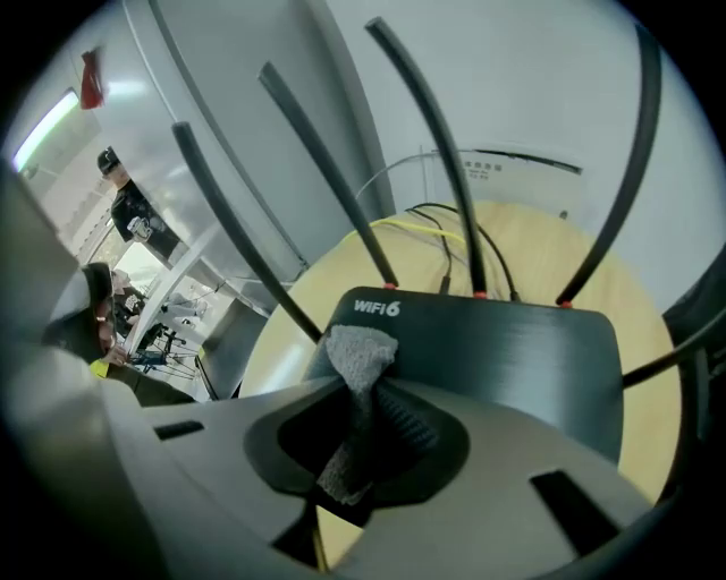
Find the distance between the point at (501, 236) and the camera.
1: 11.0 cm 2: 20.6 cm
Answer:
2
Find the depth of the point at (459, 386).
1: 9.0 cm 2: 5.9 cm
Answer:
1
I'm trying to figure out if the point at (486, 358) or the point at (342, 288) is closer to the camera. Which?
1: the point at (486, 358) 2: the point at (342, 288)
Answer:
1
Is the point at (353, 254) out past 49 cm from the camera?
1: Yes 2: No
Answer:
2
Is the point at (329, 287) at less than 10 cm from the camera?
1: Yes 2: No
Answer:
2
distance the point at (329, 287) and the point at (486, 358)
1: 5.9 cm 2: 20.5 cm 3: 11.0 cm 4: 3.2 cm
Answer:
2
